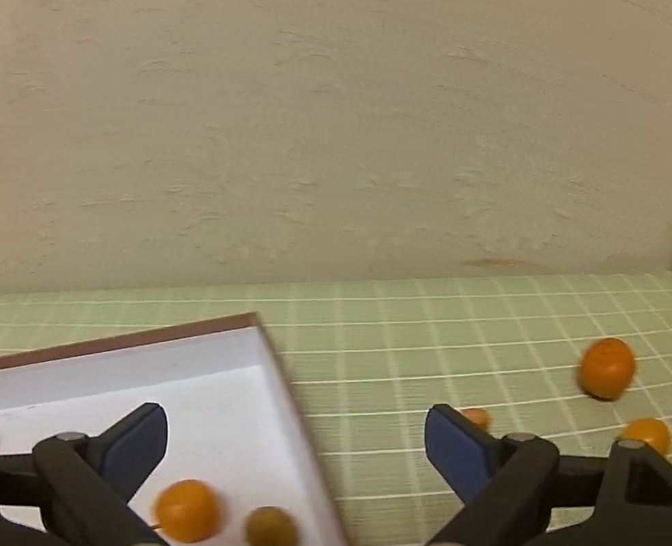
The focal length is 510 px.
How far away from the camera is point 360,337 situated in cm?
39.6

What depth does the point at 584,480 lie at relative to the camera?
0.088 m

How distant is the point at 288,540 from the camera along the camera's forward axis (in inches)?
8.45

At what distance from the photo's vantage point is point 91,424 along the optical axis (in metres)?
0.302

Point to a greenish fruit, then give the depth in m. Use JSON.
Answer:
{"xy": [271, 528], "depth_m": 0.213}

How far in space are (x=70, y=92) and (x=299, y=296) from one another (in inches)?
11.39

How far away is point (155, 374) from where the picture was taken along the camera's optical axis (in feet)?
1.105

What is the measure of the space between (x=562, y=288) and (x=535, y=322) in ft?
0.257

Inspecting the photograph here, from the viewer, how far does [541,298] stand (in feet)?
1.453

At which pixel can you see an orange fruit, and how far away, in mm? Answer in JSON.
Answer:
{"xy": [186, 511], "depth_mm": 220}

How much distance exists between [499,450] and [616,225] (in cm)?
47.8

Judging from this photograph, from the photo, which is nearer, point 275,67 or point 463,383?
point 463,383

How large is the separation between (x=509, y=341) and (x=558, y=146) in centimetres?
20.3

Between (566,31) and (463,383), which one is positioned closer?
(463,383)

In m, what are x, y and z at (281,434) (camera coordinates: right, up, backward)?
(-0.032, -0.099, -0.299)

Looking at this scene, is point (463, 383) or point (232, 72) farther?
point (232, 72)

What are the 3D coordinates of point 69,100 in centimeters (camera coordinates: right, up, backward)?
(-24.6, 16.4, -40.9)

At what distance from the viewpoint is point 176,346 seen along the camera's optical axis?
0.334 m

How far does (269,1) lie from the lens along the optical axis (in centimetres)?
38.6
